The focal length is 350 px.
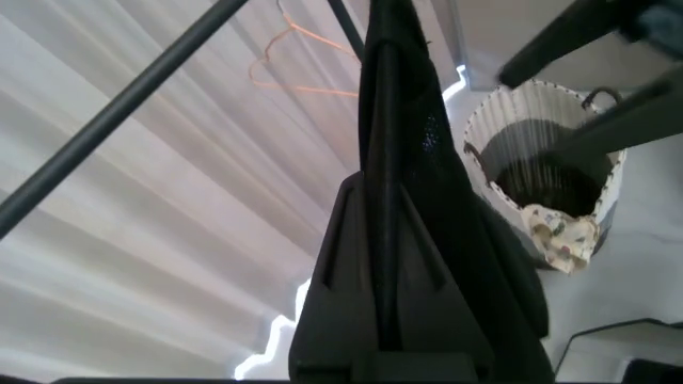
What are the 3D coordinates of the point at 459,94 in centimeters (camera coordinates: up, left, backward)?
(50.1, -61.2, -174.7)

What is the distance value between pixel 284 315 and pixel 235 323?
0.20 meters

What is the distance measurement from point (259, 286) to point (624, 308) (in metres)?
1.13

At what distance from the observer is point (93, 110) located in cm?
77.5

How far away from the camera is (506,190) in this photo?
116.7 cm

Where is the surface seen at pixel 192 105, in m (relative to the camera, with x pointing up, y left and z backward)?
(0.240, 0.396, -0.937)

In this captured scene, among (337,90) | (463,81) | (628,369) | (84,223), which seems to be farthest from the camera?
(463,81)

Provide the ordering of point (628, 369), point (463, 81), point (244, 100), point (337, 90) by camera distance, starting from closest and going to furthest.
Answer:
point (628, 369)
point (244, 100)
point (337, 90)
point (463, 81)

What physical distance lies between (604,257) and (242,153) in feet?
3.74

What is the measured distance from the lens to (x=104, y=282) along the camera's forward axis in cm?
92.9

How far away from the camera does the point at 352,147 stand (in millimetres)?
1374

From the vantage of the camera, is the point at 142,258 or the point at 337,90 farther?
the point at 337,90

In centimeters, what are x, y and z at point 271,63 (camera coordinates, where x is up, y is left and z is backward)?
(39.5, 20.3, -104.9)

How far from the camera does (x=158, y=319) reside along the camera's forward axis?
1.07 meters

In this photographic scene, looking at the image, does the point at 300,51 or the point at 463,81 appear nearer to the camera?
the point at 300,51

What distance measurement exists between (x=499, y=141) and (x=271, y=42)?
0.76 metres

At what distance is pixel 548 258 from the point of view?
761 millimetres

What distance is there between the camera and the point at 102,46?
76.2 centimetres

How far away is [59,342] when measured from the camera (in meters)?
0.90

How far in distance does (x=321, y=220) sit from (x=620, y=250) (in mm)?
978

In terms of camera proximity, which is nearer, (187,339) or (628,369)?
(628,369)

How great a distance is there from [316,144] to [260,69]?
1.111 ft

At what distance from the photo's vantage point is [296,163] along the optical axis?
48.57 inches
